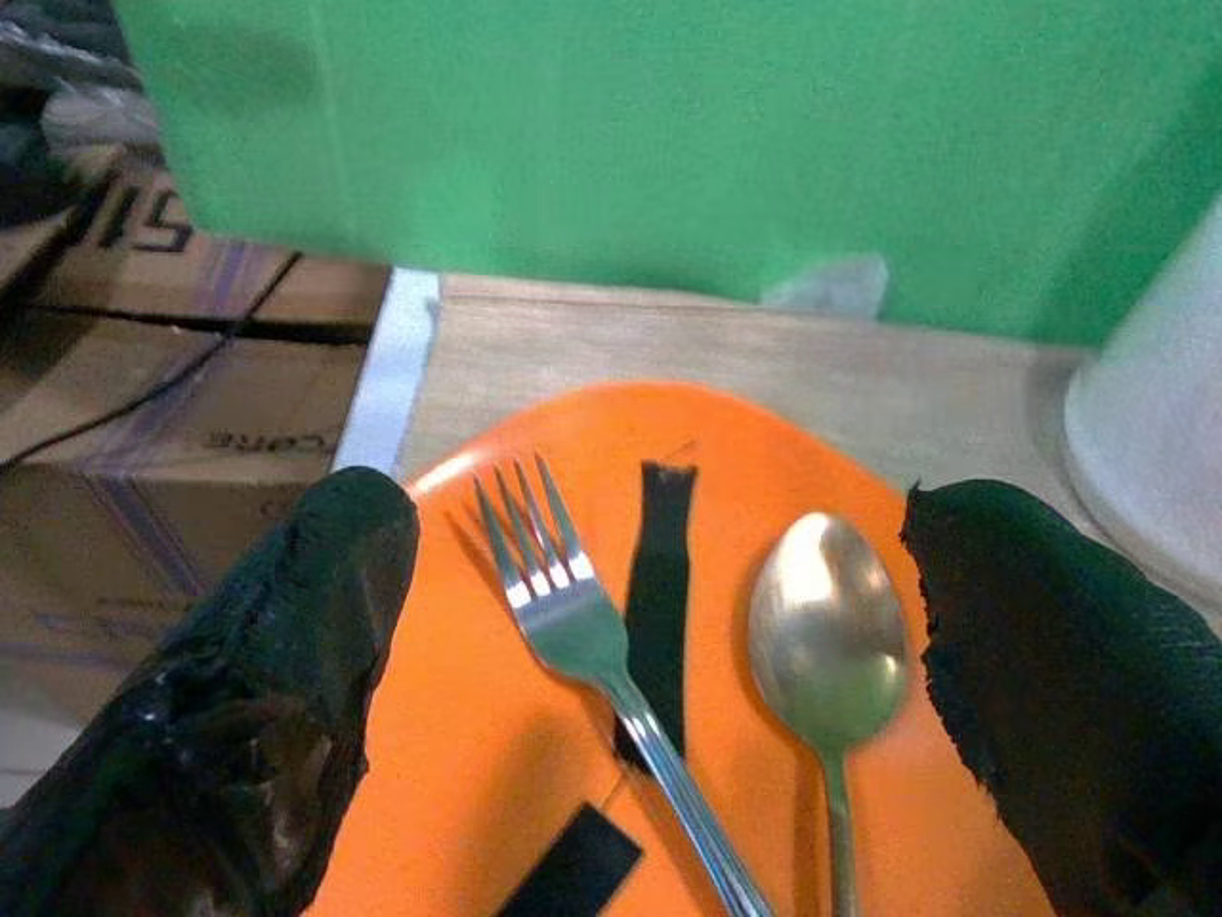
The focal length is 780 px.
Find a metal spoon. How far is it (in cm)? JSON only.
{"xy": [825, 631], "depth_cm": 19.9}
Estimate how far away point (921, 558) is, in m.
0.098
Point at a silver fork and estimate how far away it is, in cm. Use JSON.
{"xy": [566, 616], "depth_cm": 20.5}
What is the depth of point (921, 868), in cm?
17.3
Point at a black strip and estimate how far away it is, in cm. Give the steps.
Location: (655, 616)
Edges: (627, 606), (686, 609)
Size in pixels = √((686 - 627)² + (609 - 606)²) = 59 px
True size ≈ 1.6 cm
Depth = focal length · true size / size in pixels = 780 · 1.6 / 59 = 21.2 cm
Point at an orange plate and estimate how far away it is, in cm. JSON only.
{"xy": [489, 746], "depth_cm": 18.7}
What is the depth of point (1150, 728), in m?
0.061
